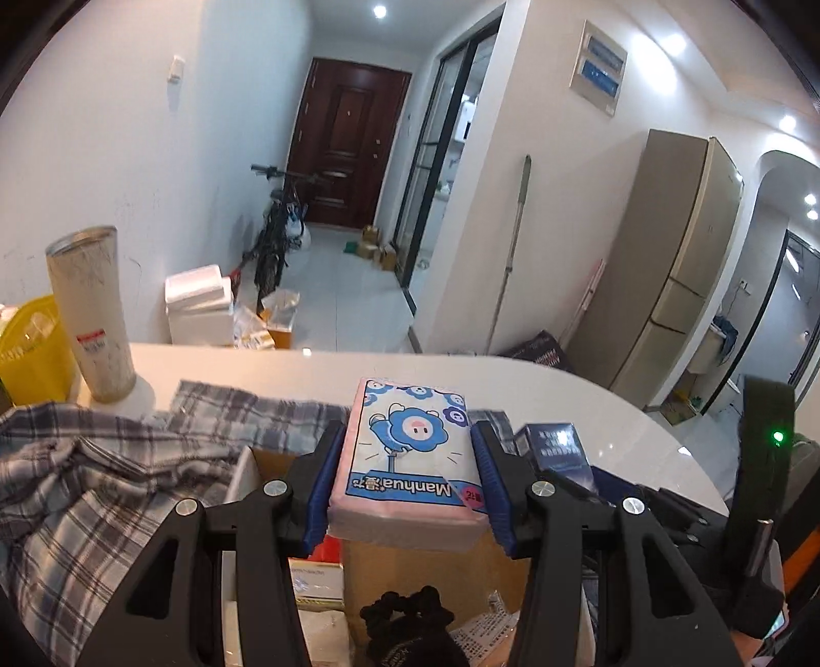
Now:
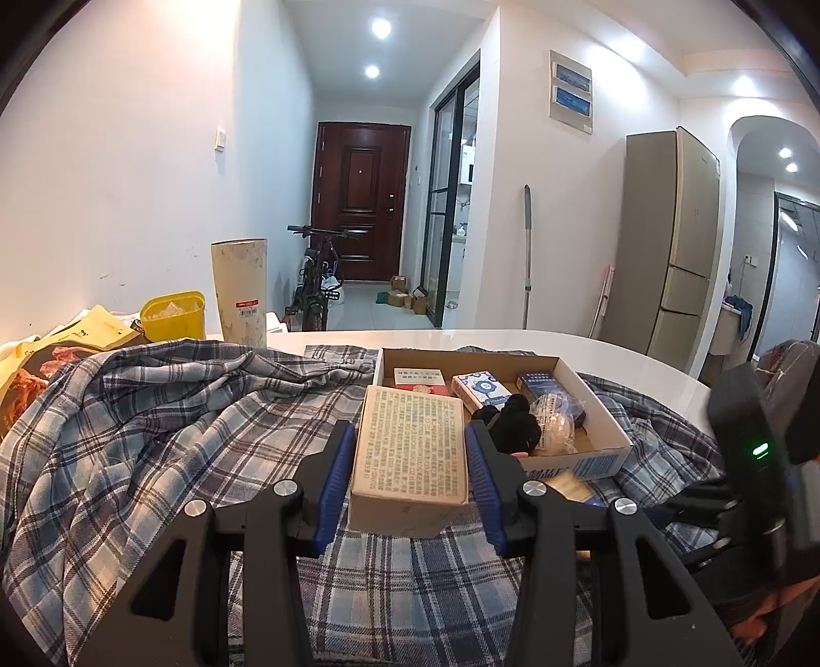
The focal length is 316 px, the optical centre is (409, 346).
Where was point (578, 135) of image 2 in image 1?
[598, 114]
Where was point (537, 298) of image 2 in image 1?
[516, 281]
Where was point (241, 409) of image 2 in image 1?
[77, 521]
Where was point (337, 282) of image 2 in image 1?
[301, 230]
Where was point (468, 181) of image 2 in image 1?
[462, 138]
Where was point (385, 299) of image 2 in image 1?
[354, 250]
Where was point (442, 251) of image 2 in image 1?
[421, 207]
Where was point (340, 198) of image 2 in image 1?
[323, 137]
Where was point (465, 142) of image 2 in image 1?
[467, 99]
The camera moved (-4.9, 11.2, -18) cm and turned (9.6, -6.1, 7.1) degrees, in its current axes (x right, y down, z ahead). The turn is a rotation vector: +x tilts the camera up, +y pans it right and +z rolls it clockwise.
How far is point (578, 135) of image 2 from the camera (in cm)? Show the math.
In image 1: (598, 114)
Lens distortion: too large to triangulate
Estimated depth ≈ 129.7 cm
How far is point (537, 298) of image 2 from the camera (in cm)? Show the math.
In image 1: (516, 281)
Lens distortion: too large to triangulate
Estimated depth ≈ 164.5 cm
